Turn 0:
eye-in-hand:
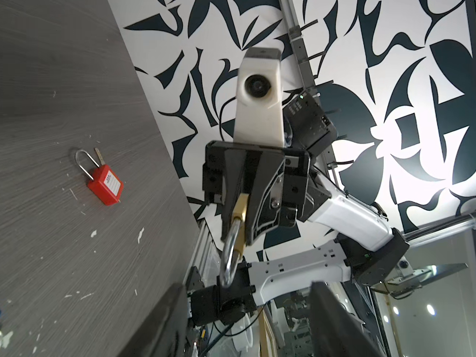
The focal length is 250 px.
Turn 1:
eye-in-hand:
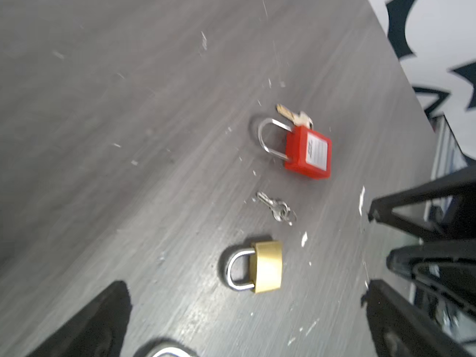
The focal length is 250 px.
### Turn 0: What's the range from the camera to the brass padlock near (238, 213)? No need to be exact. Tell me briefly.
Its depth is about 164 mm.

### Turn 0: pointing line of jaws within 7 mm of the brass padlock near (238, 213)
Nope

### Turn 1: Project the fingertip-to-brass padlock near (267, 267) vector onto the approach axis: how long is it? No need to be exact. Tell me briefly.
Around 76 mm forward.

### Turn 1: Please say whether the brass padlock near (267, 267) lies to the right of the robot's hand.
Yep

